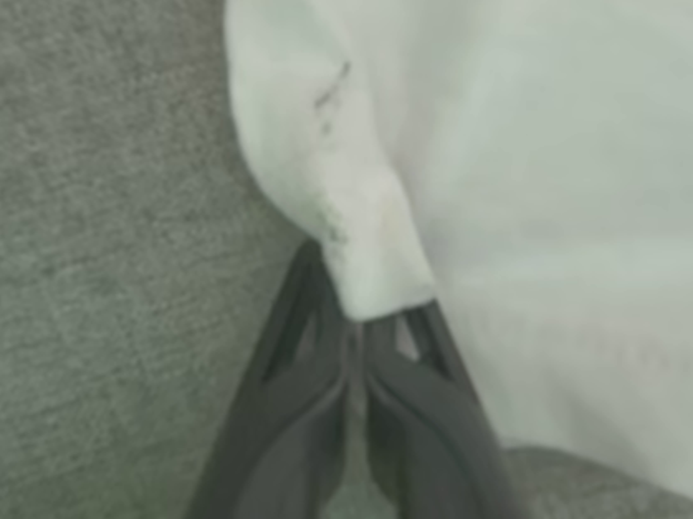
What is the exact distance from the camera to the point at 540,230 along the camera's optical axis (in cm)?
9.9

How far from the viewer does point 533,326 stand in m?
0.100

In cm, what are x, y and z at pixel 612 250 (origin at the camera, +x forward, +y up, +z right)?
(10.0, 0.1, 3.3)

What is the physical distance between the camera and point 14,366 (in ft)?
0.317

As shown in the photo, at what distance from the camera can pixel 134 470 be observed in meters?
0.099

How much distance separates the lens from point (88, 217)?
3.70 inches

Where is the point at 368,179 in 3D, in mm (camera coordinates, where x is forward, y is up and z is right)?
(91, 9, 2)

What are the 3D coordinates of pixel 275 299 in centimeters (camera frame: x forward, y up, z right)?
(9.7, -0.5, -0.8)

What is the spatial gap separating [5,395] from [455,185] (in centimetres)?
6.0

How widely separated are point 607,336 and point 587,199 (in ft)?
0.056

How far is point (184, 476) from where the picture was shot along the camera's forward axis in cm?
10.0

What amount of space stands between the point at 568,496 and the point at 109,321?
0.201 ft

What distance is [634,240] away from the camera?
100mm

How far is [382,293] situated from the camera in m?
0.089

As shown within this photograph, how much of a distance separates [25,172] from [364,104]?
0.040 metres

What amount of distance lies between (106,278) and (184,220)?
0.012 m

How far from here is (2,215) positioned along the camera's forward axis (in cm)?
9.3

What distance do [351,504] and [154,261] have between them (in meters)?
0.039
